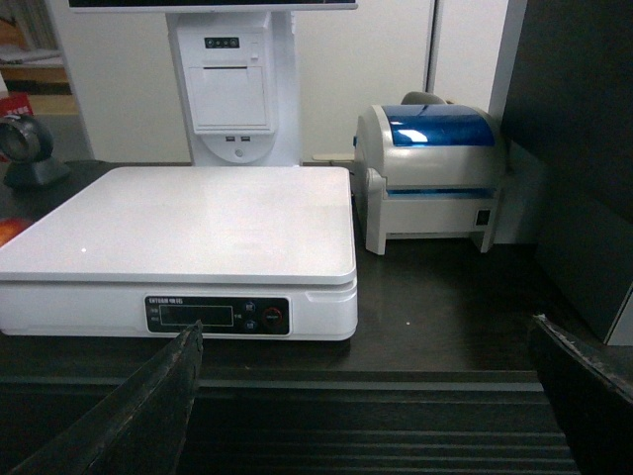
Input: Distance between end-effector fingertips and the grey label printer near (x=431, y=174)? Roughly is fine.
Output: ~42 centimetres
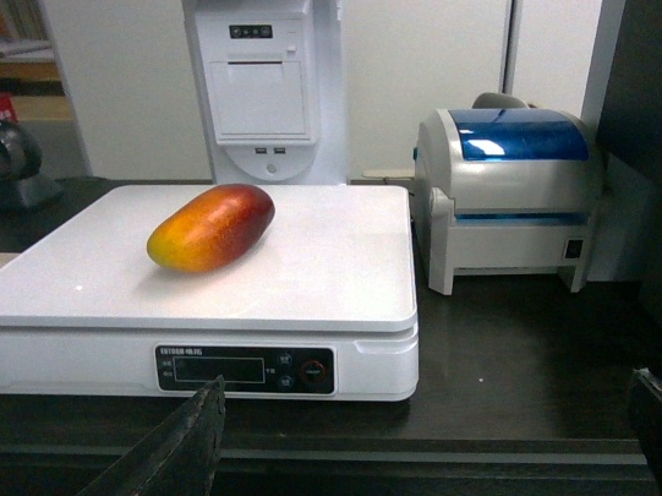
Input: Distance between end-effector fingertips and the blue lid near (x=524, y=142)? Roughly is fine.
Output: ~44 centimetres
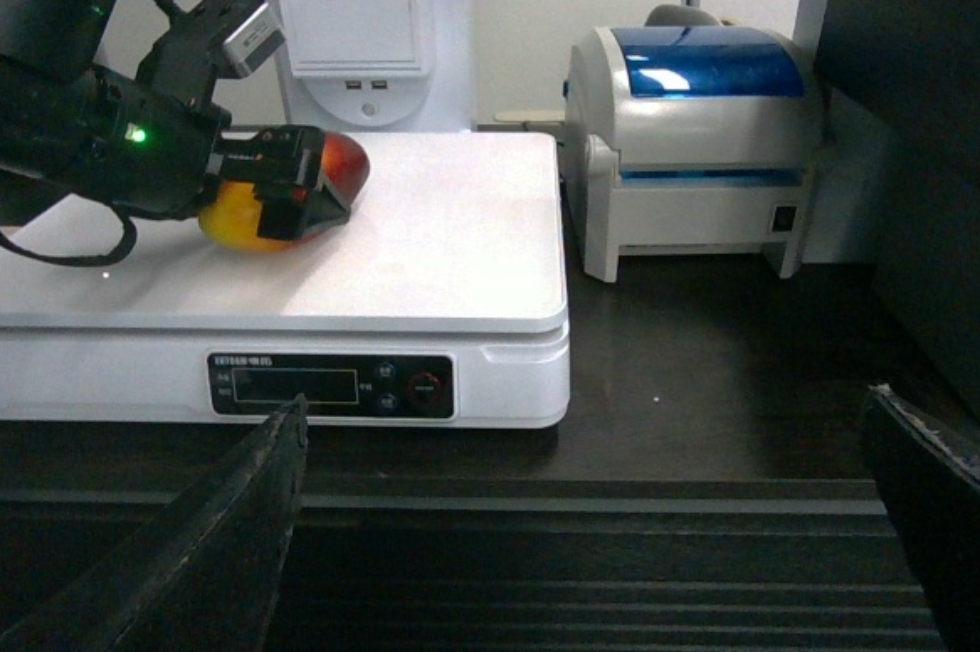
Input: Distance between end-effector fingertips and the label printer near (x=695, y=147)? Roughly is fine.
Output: ~42 centimetres
